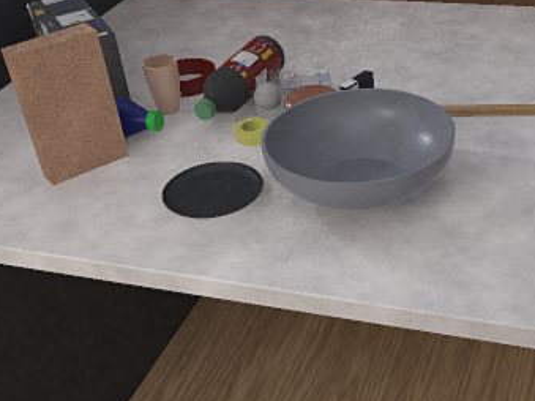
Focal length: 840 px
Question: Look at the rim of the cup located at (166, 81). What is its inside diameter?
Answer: 4.8 centimetres

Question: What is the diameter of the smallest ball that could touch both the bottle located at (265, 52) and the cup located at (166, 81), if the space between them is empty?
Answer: 4.0 centimetres

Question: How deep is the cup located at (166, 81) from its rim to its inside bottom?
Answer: 8.1 centimetres

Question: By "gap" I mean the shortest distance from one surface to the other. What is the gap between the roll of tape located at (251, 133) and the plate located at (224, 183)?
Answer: 6.0 centimetres

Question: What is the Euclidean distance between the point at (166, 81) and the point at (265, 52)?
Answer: 17.0 centimetres

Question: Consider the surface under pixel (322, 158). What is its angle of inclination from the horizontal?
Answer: 29 degrees

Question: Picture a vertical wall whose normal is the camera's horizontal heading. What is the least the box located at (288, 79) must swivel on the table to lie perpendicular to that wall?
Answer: 89 degrees

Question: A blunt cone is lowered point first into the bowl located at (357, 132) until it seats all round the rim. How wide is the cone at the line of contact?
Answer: 23.8 centimetres

